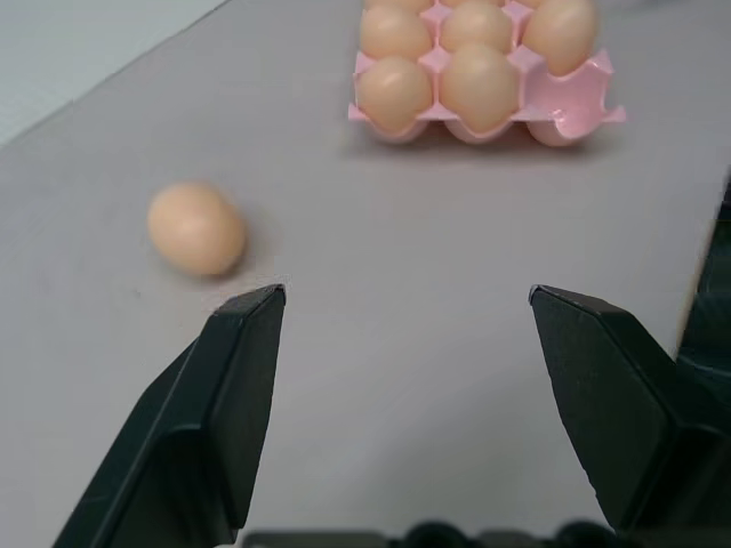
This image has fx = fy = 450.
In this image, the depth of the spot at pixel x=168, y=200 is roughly 0.188 m.
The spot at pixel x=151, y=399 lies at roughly 0.064 m from the camera.
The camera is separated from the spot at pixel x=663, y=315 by 0.176 m.
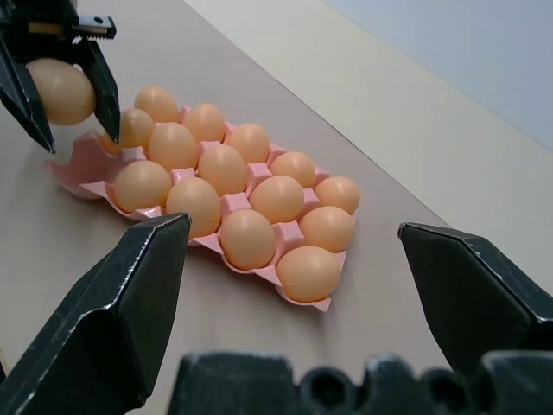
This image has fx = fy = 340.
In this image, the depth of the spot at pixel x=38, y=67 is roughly 0.202 m.
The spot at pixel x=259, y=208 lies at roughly 0.265 m from the camera.
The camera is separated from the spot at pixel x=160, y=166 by 0.257 m.
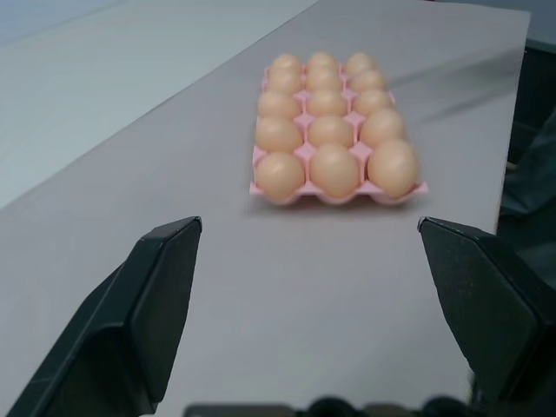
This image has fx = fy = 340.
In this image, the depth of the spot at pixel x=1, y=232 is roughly 0.269 m.
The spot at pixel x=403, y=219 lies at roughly 0.265 m from the camera.
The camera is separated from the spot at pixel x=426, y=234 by 0.102 m.
